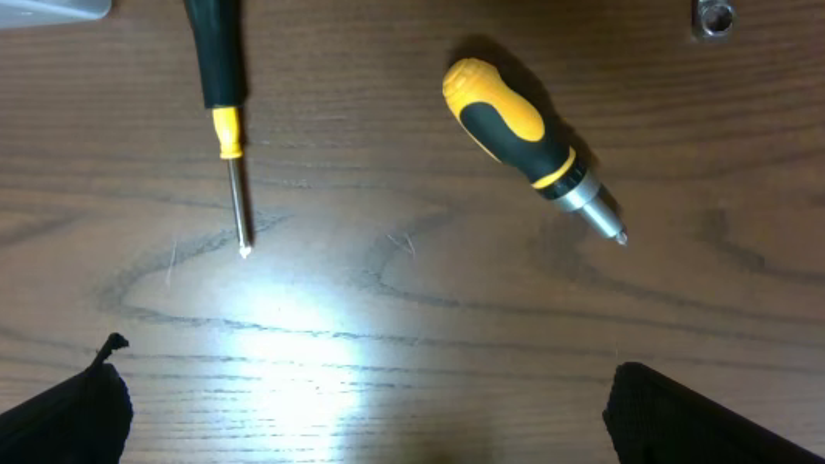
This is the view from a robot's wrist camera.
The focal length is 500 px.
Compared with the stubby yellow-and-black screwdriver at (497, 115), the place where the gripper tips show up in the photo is lower.
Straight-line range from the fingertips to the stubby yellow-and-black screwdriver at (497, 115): 15.2 cm.
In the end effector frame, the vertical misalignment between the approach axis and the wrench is 6.3 cm up.
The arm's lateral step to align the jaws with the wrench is 15.6 cm to the right.
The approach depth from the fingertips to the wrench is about 17.1 cm.
